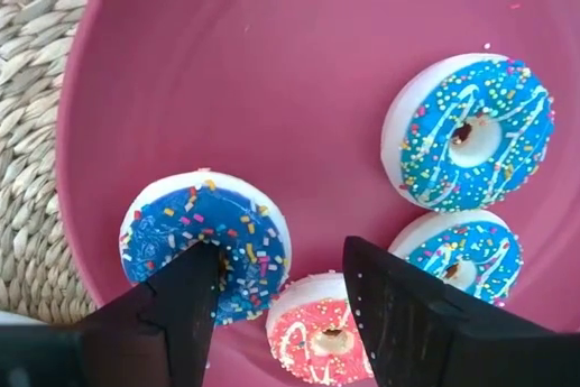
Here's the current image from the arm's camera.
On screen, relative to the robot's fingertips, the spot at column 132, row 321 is lower.
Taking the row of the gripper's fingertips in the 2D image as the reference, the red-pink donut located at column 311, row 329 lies below it.
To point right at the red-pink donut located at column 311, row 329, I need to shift 0.5 in right and 1.2 in down.
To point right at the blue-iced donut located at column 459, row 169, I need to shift 2.1 in right and 1.0 in up.
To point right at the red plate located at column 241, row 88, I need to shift 0.4 in left and 1.9 in up.
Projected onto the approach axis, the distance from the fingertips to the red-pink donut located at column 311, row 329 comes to 0.3 in.
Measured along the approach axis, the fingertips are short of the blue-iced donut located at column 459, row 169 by 0.4 in.
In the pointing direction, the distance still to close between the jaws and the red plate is 0.6 in.
